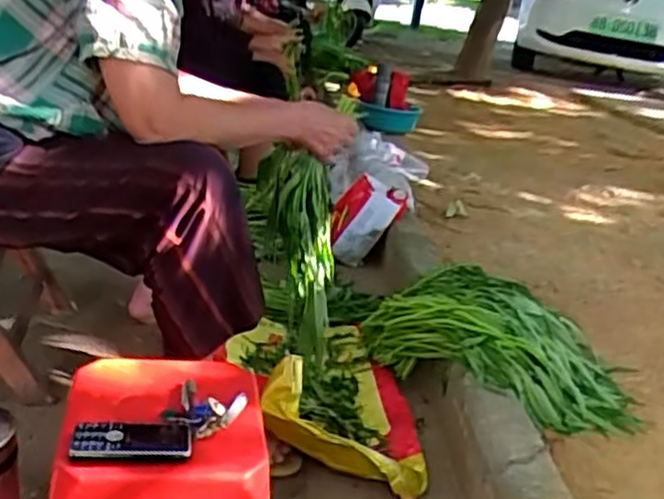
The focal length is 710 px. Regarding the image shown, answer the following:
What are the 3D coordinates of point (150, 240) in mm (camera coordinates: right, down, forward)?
(-249, -13, 967)

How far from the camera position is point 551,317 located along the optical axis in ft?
4.591

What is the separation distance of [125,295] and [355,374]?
521 mm

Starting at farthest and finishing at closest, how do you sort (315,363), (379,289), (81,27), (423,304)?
1. (379,289)
2. (315,363)
3. (423,304)
4. (81,27)

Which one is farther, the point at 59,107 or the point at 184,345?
the point at 184,345

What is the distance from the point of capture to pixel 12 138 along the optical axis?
928 mm

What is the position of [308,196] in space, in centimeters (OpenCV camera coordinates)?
(-3.9, -8.7, 115.4)

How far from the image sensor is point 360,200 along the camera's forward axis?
5.811 feet

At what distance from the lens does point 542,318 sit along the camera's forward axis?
1325mm

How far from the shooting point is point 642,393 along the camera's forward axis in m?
1.336

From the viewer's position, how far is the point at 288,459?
1096 mm

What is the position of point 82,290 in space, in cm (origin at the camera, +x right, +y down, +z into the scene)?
(-52.7, 8.7, 148.4)

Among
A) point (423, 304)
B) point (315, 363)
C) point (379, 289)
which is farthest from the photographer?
point (379, 289)

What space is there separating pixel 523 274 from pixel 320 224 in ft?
2.677

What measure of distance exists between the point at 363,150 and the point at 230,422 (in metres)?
1.532

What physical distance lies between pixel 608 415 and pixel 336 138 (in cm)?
69.0

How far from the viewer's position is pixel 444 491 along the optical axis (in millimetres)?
1093

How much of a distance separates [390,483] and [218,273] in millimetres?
403

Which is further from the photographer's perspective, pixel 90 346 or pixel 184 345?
pixel 90 346

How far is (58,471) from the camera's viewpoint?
2.348ft

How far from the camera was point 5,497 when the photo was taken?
791 millimetres

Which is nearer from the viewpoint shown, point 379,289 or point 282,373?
point 282,373

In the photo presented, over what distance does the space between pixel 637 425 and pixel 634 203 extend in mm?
1339
